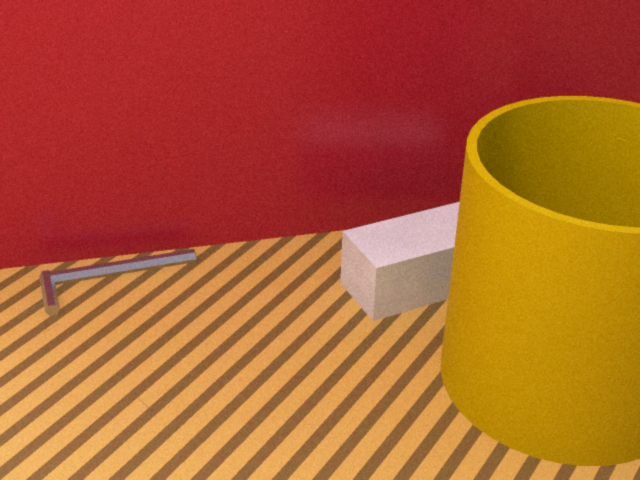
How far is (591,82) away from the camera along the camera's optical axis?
1.307 ft

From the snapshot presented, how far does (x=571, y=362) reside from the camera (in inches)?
11.10

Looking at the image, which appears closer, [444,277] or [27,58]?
[27,58]

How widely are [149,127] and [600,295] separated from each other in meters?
0.177

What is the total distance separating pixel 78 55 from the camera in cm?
34.2

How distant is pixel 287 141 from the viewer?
1.247 ft

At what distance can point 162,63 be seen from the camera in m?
0.351

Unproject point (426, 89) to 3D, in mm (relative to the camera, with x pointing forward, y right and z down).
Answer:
(382, 41, -58)

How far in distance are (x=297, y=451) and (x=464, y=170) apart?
0.099 m

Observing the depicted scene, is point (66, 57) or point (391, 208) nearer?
point (66, 57)

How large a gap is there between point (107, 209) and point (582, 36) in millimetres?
195

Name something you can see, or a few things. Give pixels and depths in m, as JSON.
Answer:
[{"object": "mug", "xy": [549, 281], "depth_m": 0.271}]

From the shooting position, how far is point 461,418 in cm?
31.8

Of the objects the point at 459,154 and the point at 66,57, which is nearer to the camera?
the point at 66,57

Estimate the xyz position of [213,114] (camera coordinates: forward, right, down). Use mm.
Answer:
(366, -39, -46)

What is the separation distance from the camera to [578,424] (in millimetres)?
294

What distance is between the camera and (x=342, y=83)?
1.221 feet

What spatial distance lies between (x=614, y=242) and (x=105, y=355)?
175 mm
